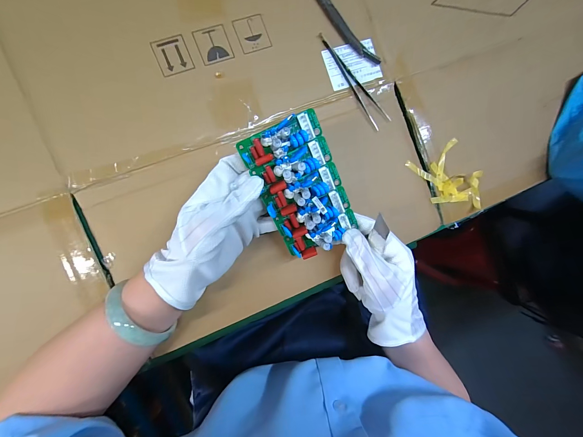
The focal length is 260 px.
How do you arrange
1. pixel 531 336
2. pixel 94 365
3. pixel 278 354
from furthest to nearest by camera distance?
pixel 531 336 > pixel 278 354 > pixel 94 365

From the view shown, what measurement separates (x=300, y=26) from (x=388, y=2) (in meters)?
0.123

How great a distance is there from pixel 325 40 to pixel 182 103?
0.185 meters

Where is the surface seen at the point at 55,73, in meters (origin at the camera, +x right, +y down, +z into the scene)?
(-0.245, -0.150, 0.272)

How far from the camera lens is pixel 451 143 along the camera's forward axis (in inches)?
13.58

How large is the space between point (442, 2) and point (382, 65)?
12.2cm

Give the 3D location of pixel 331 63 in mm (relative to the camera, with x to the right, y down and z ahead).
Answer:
(49, -191, 322)

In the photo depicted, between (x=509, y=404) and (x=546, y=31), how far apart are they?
68.14 inches

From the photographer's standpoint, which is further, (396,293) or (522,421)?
(522,421)

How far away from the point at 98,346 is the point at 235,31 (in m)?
0.354

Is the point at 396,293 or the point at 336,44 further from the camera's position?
the point at 336,44

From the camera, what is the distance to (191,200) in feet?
0.777

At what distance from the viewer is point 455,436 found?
23.6 centimetres

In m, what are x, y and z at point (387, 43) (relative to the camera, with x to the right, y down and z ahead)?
(0.123, -0.224, 0.335)

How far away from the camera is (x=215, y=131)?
0.985ft

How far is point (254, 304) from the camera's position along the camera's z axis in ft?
1.023

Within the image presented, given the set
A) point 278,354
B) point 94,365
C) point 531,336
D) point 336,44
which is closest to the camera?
point 94,365

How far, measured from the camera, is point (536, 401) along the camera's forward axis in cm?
127.2

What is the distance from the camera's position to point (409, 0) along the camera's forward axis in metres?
0.337

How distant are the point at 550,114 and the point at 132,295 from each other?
0.573 metres

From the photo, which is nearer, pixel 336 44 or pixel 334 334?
pixel 336 44

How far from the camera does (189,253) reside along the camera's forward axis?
0.221m

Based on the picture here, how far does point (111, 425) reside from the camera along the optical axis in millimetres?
234
